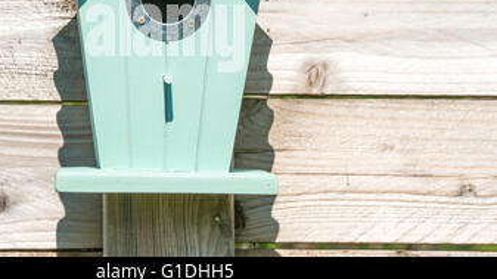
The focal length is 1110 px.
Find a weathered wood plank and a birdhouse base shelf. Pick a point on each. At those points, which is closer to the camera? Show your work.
Weathered wood plank: at (168, 225), depth ≈ 84.3 cm
Birdhouse base shelf: at (165, 182), depth ≈ 75.1 cm
Compare the depths: 75.1 < 84.3
Closer to the camera: birdhouse base shelf
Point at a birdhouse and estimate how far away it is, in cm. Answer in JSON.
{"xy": [167, 40], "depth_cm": 77.1}
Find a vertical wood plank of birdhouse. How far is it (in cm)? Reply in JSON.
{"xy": [198, 45], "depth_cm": 77.2}
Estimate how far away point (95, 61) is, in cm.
77.1
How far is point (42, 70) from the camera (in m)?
0.884
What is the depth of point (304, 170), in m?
0.880
